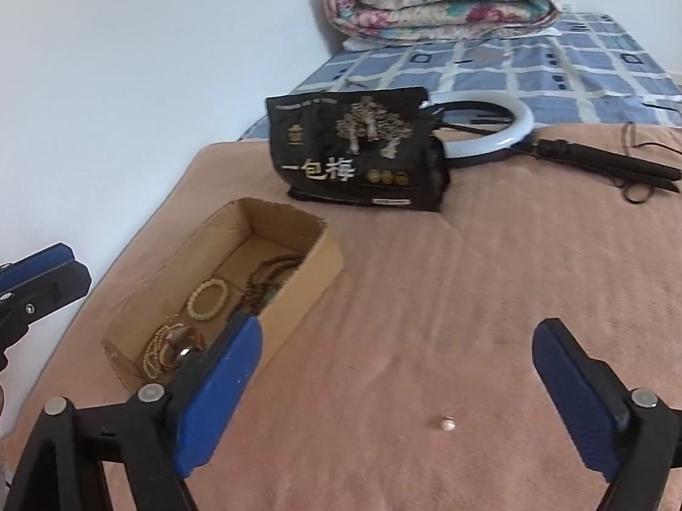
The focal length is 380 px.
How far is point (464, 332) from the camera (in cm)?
31.8
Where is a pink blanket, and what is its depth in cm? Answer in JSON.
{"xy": [334, 475], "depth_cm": 23.5}
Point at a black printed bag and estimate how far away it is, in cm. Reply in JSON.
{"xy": [348, 148], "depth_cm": 46.0}
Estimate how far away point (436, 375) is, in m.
0.290
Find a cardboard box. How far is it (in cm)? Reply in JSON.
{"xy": [245, 232], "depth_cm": 47.3}
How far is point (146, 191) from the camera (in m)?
0.596
